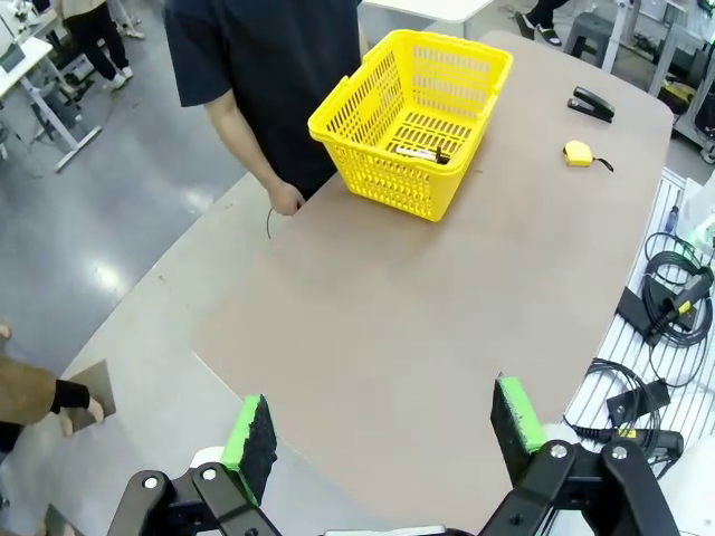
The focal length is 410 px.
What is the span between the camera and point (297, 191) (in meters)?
1.01

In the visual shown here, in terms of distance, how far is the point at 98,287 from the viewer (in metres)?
1.91

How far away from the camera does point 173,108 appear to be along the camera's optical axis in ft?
8.55

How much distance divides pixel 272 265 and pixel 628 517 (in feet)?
2.31

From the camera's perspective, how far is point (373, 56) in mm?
692

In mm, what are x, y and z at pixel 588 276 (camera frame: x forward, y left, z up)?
(634, -412, -12)

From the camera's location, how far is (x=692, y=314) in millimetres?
678

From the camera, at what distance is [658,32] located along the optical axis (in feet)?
7.55

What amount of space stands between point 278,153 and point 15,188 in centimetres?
329.3

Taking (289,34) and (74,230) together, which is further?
(74,230)

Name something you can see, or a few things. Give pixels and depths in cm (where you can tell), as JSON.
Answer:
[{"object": "basket", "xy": [373, 159], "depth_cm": 60.8}, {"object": "black cap", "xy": [441, 156]}]

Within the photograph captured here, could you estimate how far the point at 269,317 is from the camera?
0.68 metres

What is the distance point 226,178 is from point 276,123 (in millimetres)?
1431

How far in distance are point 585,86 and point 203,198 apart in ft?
6.24

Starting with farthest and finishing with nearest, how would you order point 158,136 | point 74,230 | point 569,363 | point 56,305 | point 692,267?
point 158,136
point 74,230
point 56,305
point 692,267
point 569,363

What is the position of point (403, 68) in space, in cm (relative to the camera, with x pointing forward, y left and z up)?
(78.3, -10.4, 42.7)

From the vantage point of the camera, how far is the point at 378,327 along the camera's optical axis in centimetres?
64.8

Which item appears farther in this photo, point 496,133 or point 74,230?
point 74,230
